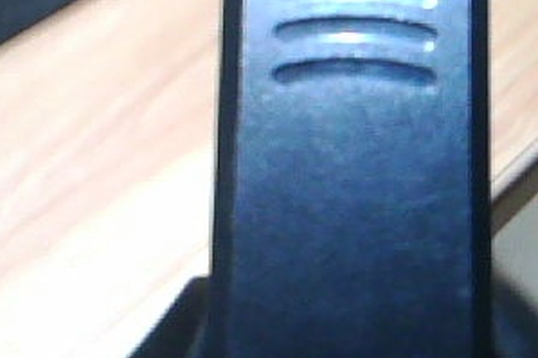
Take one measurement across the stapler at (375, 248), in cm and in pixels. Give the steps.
True span ≈ 3.0 cm
Opposite edges: (212, 241), (489, 253)
Span in the image = sqrt((489 - 212)^2 + (253 - 241)^2) = 277 px
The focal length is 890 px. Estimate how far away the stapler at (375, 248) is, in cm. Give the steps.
Distance from the camera = focal length * true span / span in the image = 890 * 3.0 / 277 = 9.6 cm
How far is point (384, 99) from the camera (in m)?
0.101
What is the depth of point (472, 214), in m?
0.097
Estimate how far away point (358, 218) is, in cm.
9.6
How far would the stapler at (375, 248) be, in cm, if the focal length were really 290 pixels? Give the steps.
Distance from the camera = focal length * true span / span in the image = 290 * 3.0 / 277 = 3.1 cm
